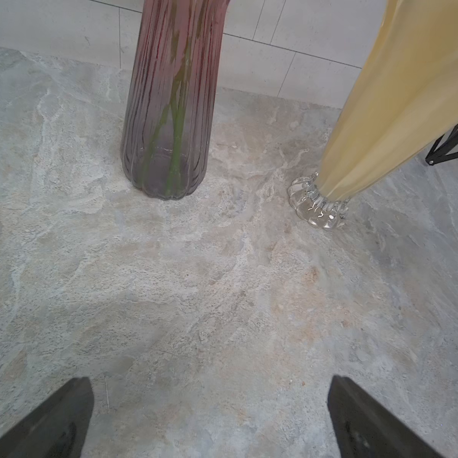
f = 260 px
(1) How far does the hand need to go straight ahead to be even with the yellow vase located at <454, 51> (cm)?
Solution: Only counting the approach direction, the yellow vase located at <454, 51> is forward of the fingertip plane by 16.0 cm.
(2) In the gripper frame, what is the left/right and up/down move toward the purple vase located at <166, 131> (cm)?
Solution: To center the purple vase located at <166, 131> on the tool axis, the gripper moves 4.5 cm left and 6.2 cm up.
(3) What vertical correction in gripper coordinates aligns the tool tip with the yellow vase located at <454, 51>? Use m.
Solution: For the arm to point straight at the yellow vase located at <454, 51>, its up/down shift in gripper coordinates is 0.117 m up.
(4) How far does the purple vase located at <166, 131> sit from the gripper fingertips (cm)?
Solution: From the fingertips, the distance to the purple vase located at <166, 131> comes to 21.8 cm.
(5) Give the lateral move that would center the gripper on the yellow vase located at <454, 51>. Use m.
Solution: To be in line with the yellow vase located at <454, 51>, the fingertips should slide 0.175 m right.
